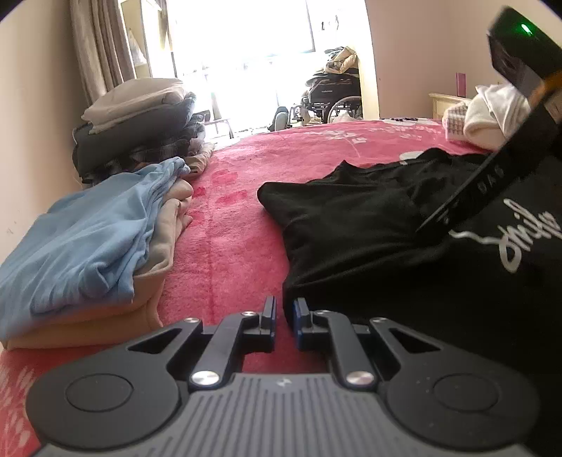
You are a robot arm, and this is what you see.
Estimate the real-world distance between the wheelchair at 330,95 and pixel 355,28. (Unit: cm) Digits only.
61.0
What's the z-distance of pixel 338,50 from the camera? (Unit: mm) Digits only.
1698
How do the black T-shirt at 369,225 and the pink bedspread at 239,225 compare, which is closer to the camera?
black T-shirt
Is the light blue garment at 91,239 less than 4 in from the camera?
No.
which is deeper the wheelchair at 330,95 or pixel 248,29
pixel 248,29
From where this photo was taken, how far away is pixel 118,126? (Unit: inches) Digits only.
15.5
